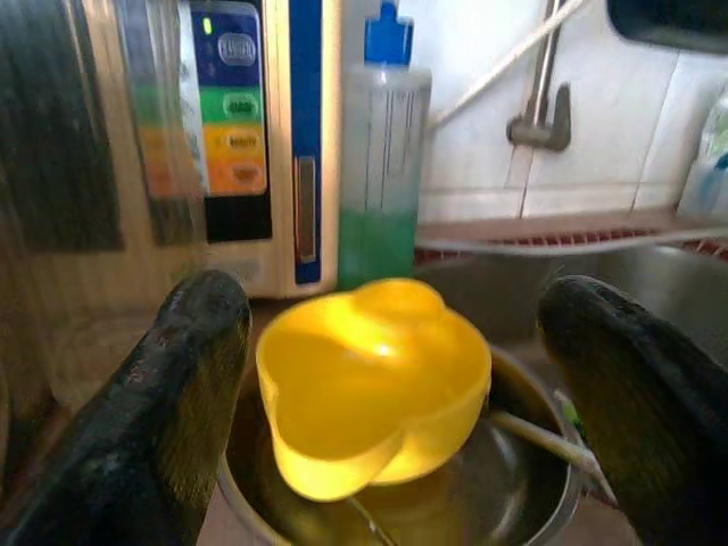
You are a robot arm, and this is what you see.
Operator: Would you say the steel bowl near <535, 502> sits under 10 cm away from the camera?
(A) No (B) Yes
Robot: (A) No
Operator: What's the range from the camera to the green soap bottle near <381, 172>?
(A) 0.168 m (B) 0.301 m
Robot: (B) 0.301 m
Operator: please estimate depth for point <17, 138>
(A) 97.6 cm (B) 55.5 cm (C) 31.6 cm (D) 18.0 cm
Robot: (D) 18.0 cm
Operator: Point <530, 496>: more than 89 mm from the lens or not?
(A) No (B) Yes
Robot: (B) Yes
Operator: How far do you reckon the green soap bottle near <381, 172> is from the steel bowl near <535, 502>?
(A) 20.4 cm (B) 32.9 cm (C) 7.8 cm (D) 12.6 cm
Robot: (A) 20.4 cm
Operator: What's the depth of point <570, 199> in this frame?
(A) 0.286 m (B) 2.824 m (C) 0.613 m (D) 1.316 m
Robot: (C) 0.613 m
